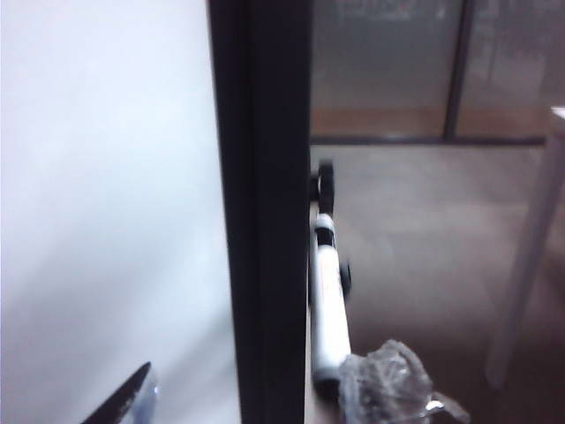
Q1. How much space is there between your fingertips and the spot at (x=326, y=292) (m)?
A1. ~0.089 metres

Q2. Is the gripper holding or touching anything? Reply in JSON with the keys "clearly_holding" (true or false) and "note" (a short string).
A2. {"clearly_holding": false, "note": "Nothing is clearly held; parts at the bottom edge are near a white surface and a dark upright post."}

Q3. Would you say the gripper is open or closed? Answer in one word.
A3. Open

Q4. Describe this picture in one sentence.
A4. A blurry indoor view shows a large white surface beside a dark vertical post, with a white and black cylindrical object, a crinkled clear plastic-like piece, a pale leg and a floor with glass panels behind.

